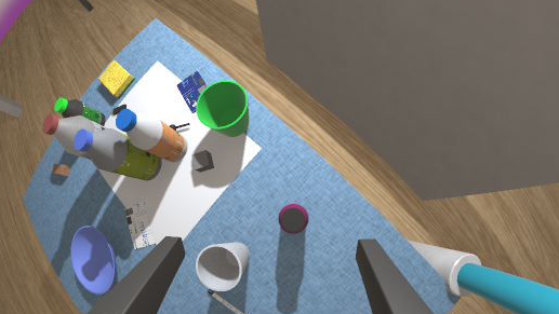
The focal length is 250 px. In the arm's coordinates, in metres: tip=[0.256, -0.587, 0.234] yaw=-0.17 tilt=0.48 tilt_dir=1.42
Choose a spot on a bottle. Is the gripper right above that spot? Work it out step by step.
Bottle: pixel (293, 219)
Going straight down, the gripper lands at: (287, 225)
Gap right in the image ≈ 0.009 m
Gap up in the image ≈ 0.008 m
Image right, in the arm's axes = (cos(yaw), sin(yaw)) = (cos(-0.17), sin(-0.17)) = (0.986, -0.169)
Image up, in the arm's axes = (-sin(yaw), cos(yaw)) = (0.169, 0.986)
Move = gap right × image right + gap up × image up = 0.009 × (0.986, -0.169) + 0.008 × (0.169, 0.986) = (0.010, 0.006) m
Goal = tip + move = (0.256, -0.587) + (0.010, 0.006) = (0.266, -0.581) m
Length of the move = √(0.010² + 0.006²) = 0.012 m
Lined up (within 0.02 m)? 0.012 < 0.02, so yes
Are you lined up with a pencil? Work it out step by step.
Pencil: pixel (231, 307)
Going straight down, the gripper lands at: (287, 225)
Gap right in the image ≈ -0.105 m
Gap up in the image ≈ -0.157 m
Image right, in the arm's axes = (cos(yaw), sin(yaw)) = (cos(-0.17), sin(-0.17)) = (0.986, -0.169)
Image up, in the arm's axes = (-sin(yaw), cos(yaw)) = (0.169, 0.986)
Move = gap right × image right + gap up × image up = -0.105 × (0.986, -0.169) + (-0.157) × (0.169, 0.986) = (-0.130, -0.137) m
Goal = tip + move = (0.256, -0.587) + (-0.130, -0.137) = (0.126, -0.724) m
Length of the move = √((-0.130)² + (-0.137)²) = 0.189 m
Lined up (within 0.02 m)? 0.189 ≥ 0.02, so no
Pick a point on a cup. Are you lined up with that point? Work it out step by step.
Cup: pixel (222, 264)
Going straight down, the gripper lands at: (287, 225)
Gap right in the image ≈ -0.110 m
Gap up in the image ≈ -0.073 m
Image right, in the arm's axes = (cos(yaw), sin(yaw)) = (cos(-0.17), sin(-0.17)) = (0.986, -0.169)
Image up, in the arm's axes = (-sin(yaw), cos(yaw)) = (0.169, 0.986)
Move = gap right × image right + gap up × image up = -0.110 × (0.986, -0.169) + (-0.073) × (0.169, 0.986) = (-0.121, -0.053) m
Goal = tip + move = (0.256, -0.587) + (-0.121, -0.053) = (0.135, -0.640) m
Length of the move = √((-0.121)² + (-0.053)²) = 0.132 m
Lined up (within 0.02 m)? 0.132 ≥ 0.02, so no
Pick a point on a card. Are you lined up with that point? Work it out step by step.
Card: pixel (140, 226)
Going straight down, the gripper lands at: (287, 225)
Gap right in the image ≈ -0.294 m
Gap up in the image ≈ -0.017 m
Image right, in the arm's axes = (cos(yaw), sin(yaw)) = (cos(-0.17), sin(-0.17)) = (0.986, -0.169)
Image up, in the arm's axes = (-sin(yaw), cos(yaw)) = (0.169, 0.986)
Move = gap right × image right + gap up × image up = -0.294 × (0.986, -0.169) + (-0.017) × (0.169, 0.986) = (-0.293, 0.033) m
Goal = tip + move = (0.256, -0.587) + (-0.293, 0.033) = (-0.037, -0.554) m
Length of the move = √((-0.293)² + 0.033²) = 0.295 m
Lined up (within 0.02 m)? 0.295 ≥ 0.02, so no
